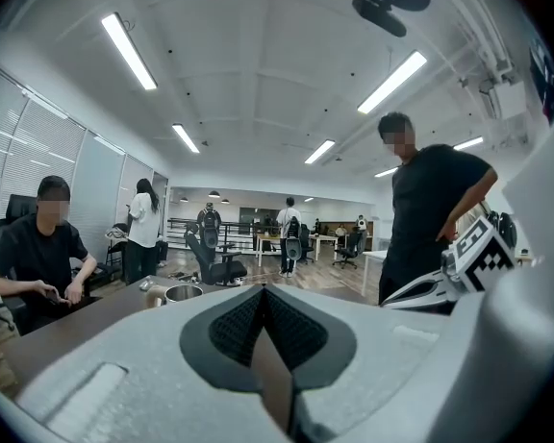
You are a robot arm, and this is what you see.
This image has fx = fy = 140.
1. Who's closer to the camera, the point at (150, 101) or the point at (296, 127)?
The point at (150, 101)
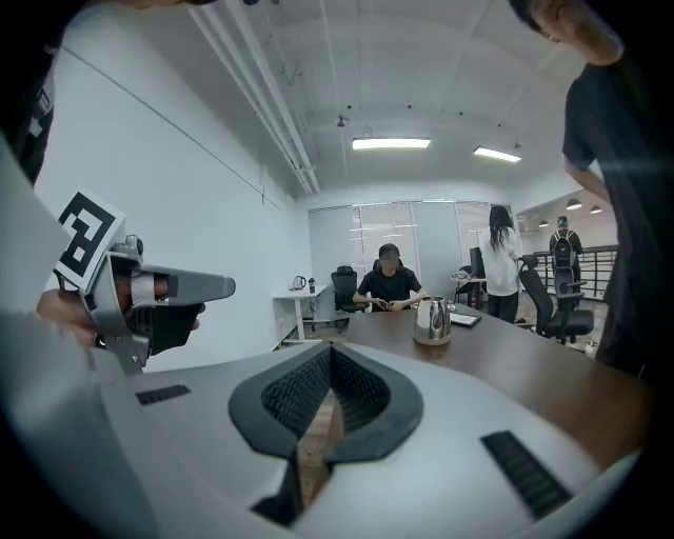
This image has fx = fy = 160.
2. Who's closer to the camera, the point at (298, 170) or the point at (438, 259)?
The point at (298, 170)
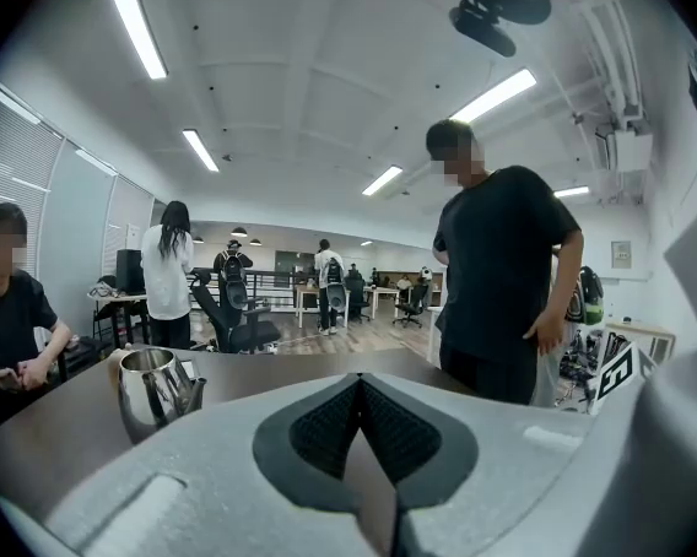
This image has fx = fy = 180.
3. Who's closer to the camera, the point at (282, 373) or the point at (234, 200)?
The point at (282, 373)
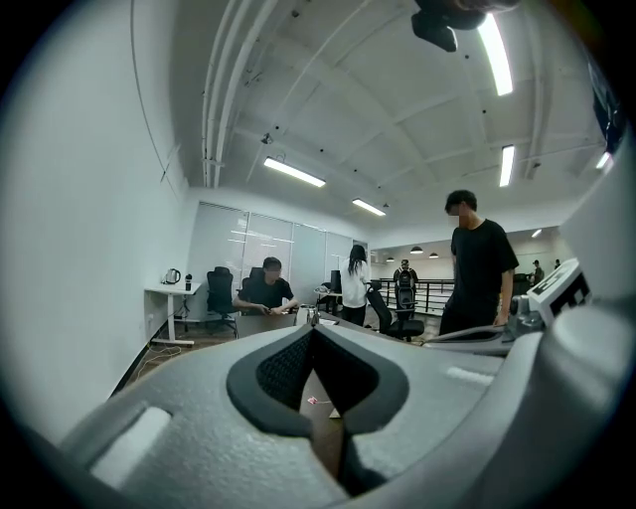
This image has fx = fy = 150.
4. Who's closer to the camera, the point at (219, 318) or the point at (336, 210)?
The point at (219, 318)
